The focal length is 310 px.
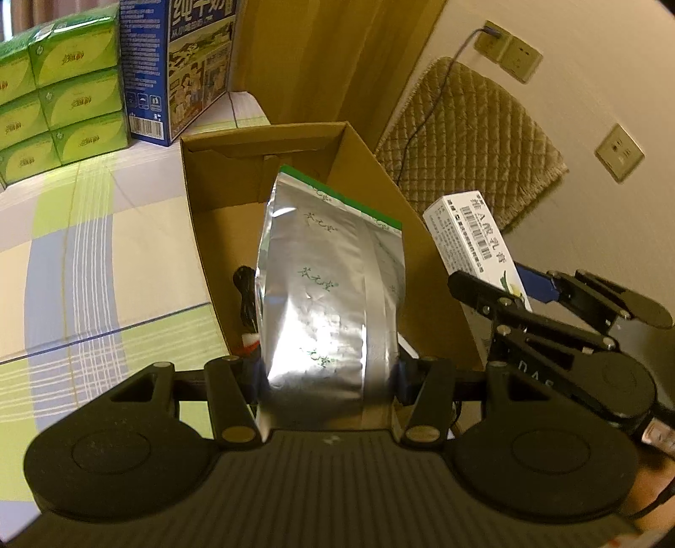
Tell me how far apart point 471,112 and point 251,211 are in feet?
1.715

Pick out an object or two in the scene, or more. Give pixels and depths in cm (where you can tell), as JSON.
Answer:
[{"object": "black cable", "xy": [244, 294]}, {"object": "checked tablecloth", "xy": [85, 252], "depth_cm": 31.1}, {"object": "silver foil pouch", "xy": [329, 286], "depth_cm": 12.4}, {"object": "open cardboard box", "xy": [211, 219], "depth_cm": 38.8}]

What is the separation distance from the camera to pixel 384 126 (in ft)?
2.667

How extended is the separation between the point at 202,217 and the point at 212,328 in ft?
0.500

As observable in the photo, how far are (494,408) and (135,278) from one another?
14.62 inches

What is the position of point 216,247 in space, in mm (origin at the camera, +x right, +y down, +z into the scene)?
(-142, -25, 369)

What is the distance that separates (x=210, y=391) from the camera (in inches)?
3.02

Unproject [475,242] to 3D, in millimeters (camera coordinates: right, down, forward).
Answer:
(97, -17, 197)

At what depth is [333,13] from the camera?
1.655 feet

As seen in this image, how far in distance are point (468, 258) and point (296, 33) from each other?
1.972 feet

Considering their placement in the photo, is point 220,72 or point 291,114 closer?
point 220,72

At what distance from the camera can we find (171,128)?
42.3cm

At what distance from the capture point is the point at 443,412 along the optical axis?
0.067m

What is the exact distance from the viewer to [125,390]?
71mm

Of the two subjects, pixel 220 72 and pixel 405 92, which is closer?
pixel 220 72

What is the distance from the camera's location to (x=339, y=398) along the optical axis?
0.110 metres

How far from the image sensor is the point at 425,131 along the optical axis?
0.700 m

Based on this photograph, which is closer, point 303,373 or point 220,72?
point 303,373
